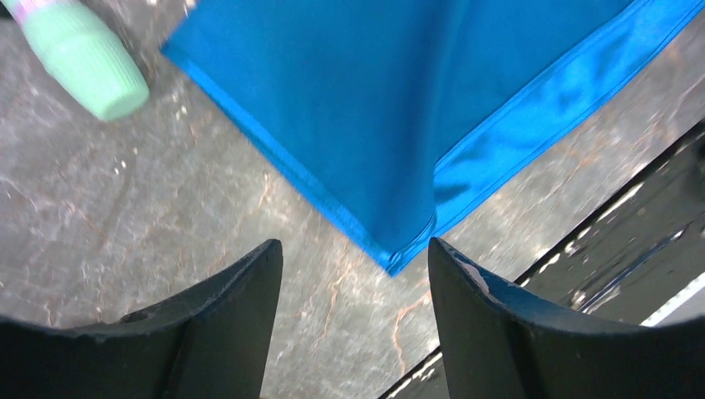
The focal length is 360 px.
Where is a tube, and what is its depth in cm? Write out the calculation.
Pixel: (83, 54)
Endpoints: (50, 75), (103, 21)
Span in the image = √((103 − 50)² + (75 − 21)²) = 76 px
Actual span ≈ 4.5 cm
Distance from the camera = focal length × actual span / span in the image = 360 × 4.5 / 76 = 21.3 cm
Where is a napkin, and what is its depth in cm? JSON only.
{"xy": [399, 108], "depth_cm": 26.9}
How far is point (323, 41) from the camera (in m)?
0.254
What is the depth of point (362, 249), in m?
0.294
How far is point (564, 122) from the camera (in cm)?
28.4
